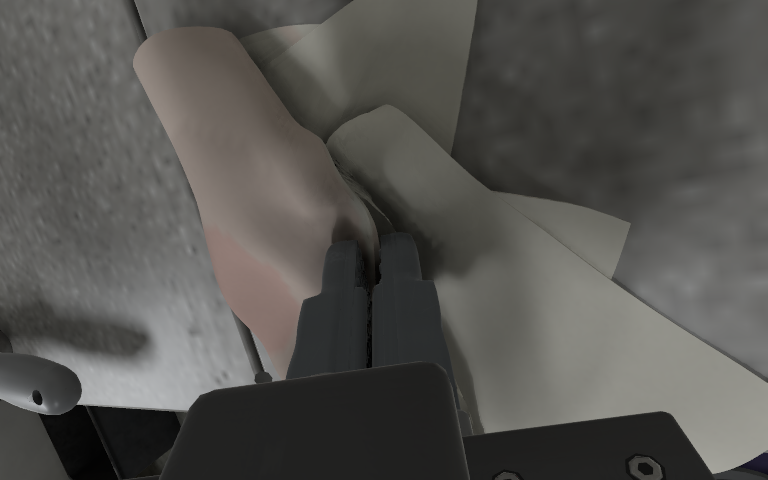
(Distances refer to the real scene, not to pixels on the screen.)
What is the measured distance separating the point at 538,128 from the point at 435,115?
0.03 metres

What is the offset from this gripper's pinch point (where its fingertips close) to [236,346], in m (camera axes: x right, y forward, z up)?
(-0.067, 0.063, -0.039)

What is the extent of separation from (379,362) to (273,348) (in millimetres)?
92

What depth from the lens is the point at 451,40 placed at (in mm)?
135

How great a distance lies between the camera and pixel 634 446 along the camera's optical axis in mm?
64

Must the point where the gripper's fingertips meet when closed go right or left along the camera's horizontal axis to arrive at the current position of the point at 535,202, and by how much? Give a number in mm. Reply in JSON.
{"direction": "right", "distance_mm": 46}

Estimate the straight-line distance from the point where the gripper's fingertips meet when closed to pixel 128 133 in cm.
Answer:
13.9

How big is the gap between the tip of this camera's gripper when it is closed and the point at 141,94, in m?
0.13

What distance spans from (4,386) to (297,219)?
246 mm

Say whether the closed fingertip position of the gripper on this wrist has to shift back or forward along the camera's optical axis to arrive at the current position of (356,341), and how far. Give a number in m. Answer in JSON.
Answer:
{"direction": "back", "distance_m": 0.049}

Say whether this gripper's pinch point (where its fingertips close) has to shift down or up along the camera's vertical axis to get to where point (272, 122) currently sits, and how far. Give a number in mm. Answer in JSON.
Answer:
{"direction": "up", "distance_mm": 46}

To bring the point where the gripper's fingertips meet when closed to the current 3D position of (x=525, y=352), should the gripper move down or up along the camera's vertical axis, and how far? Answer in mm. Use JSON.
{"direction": "down", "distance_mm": 26}

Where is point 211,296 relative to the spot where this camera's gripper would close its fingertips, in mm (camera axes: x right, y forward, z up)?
(-78, 61, -16)

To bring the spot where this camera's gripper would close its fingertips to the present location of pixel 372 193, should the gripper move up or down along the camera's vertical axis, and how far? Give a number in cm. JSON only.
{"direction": "up", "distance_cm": 2.6}

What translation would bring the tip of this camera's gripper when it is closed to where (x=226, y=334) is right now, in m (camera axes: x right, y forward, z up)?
(-0.072, 0.064, -0.034)

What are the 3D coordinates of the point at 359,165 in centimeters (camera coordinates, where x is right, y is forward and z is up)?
(-0.7, 14.2, 2.3)

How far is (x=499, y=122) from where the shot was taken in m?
0.14

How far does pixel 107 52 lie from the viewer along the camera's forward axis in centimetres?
20.3

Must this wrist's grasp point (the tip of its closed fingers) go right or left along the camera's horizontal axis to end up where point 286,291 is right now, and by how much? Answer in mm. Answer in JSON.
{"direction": "left", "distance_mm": 32}

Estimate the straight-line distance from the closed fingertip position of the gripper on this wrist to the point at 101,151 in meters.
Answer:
0.16
